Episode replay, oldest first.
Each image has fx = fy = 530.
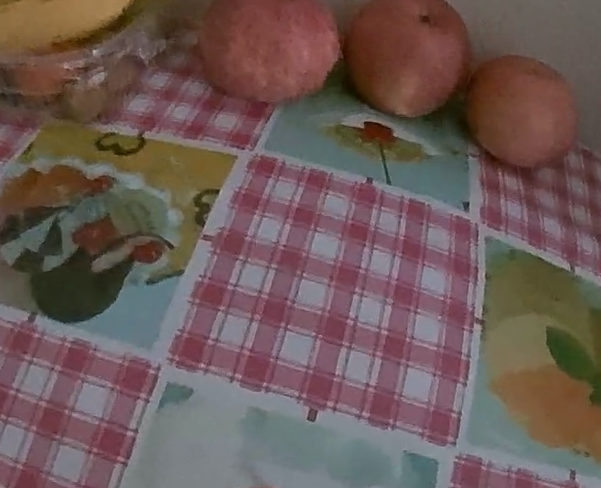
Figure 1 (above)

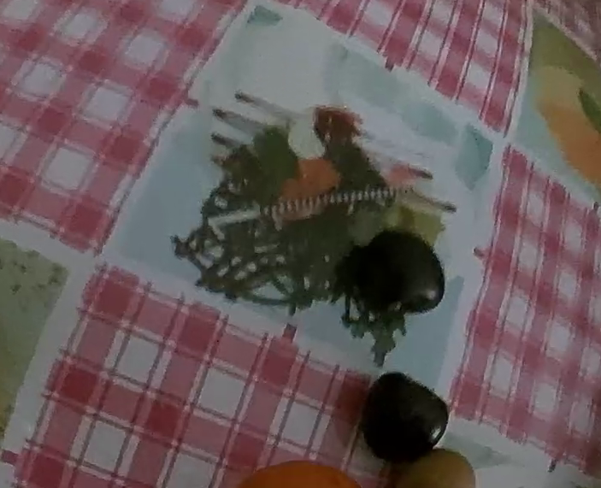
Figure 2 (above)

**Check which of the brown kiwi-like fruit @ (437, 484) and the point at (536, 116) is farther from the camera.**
The point at (536, 116).

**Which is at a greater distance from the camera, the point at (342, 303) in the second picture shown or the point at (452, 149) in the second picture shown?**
The point at (452, 149) in the second picture shown.

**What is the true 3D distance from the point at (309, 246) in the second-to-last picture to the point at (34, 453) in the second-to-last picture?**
146mm.

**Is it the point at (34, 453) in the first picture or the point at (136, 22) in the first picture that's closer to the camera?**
The point at (34, 453) in the first picture.

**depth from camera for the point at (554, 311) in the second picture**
202mm.

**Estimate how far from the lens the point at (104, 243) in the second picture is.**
147mm.

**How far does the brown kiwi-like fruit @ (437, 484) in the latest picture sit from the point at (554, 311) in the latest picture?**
102mm.

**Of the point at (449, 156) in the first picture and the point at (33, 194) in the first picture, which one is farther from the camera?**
The point at (449, 156) in the first picture.

